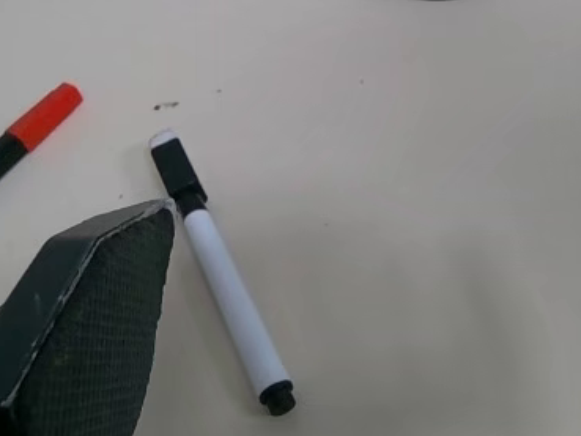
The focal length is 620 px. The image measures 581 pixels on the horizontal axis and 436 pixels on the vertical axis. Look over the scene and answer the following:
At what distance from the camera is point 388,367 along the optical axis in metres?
0.164

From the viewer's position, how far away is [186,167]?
0.211m

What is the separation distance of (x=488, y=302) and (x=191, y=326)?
0.084m

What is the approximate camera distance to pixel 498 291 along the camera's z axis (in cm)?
17.0

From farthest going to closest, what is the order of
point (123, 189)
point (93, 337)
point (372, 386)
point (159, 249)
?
point (123, 189), point (372, 386), point (159, 249), point (93, 337)

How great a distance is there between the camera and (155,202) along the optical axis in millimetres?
102

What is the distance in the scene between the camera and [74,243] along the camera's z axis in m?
0.079

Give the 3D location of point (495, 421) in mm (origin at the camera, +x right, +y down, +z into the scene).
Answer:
(49, 48, 149)

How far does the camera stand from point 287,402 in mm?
160

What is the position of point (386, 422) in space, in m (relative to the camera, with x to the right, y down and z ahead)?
(0.024, 0.050, 0.156)

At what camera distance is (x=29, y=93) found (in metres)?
0.263

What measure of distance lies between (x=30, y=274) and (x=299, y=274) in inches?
4.63

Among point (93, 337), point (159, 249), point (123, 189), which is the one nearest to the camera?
point (93, 337)

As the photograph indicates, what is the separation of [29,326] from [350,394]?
0.110m

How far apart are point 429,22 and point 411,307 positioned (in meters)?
0.135

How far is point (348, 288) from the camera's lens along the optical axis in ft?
0.593

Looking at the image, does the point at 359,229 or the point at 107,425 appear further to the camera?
the point at 359,229

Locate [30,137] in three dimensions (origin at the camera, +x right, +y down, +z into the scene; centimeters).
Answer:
(-9.8, -3.1, 24.1)

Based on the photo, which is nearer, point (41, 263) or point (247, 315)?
point (41, 263)

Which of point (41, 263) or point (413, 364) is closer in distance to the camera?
point (41, 263)

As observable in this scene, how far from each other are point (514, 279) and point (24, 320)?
0.452 feet

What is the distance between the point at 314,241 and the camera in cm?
19.3
